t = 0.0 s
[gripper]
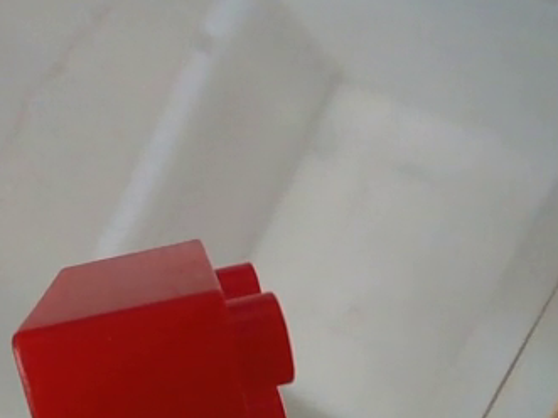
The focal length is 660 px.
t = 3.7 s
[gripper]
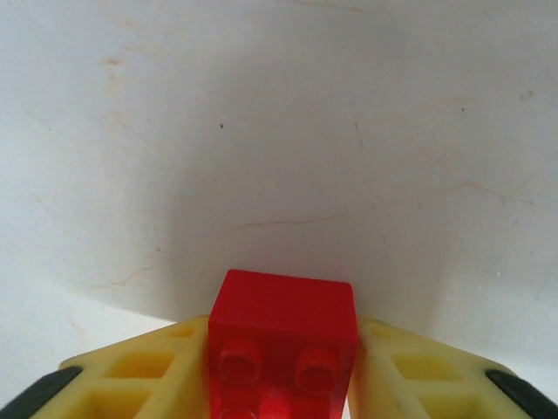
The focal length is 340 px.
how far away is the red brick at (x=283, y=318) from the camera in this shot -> 7.4 cm.
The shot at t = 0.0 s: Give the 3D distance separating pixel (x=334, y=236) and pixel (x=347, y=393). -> 5.8 cm.
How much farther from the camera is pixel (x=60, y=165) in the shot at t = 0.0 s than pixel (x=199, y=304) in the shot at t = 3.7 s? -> 22.9 cm.
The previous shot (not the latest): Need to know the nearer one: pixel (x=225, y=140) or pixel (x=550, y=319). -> Pixel (x=550, y=319).
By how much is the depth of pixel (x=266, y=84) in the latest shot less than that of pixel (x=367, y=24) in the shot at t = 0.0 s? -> 13.8 cm.
